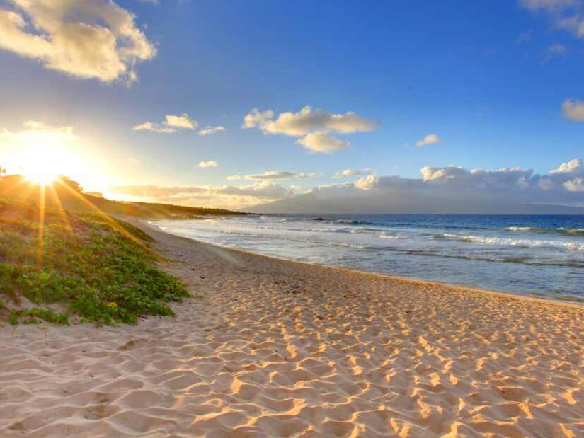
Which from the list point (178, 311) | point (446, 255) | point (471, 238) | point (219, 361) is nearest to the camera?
point (219, 361)

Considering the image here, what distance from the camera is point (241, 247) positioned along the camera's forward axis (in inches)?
1225

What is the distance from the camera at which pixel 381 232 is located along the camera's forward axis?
51802 mm

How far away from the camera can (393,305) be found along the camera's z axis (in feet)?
36.4

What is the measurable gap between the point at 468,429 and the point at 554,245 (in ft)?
123

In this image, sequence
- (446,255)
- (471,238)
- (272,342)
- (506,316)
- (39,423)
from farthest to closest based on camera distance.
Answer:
(471,238), (446,255), (506,316), (272,342), (39,423)

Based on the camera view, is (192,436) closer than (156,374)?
Yes

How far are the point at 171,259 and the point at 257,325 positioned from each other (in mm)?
10876

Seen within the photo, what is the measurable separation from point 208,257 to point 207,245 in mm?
7803

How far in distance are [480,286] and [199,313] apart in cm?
1365

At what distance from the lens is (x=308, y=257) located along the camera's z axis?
2603cm

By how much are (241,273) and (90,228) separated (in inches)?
267

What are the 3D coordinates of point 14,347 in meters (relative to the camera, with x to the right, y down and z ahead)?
(-3.88, 1.80, 4.90)

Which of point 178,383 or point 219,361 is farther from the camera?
point 219,361

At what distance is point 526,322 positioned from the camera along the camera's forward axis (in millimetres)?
9862

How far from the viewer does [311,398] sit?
4.72 metres

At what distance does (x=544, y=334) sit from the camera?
28.7 feet

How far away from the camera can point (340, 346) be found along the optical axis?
22.9ft

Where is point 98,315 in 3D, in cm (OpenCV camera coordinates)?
(-370, 185, 667)

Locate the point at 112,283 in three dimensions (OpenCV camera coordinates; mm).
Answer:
(-4419, 1592, 8599)

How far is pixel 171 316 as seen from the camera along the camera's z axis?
7881 millimetres

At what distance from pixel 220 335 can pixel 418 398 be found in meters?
3.76

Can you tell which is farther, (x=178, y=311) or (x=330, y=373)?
(x=178, y=311)
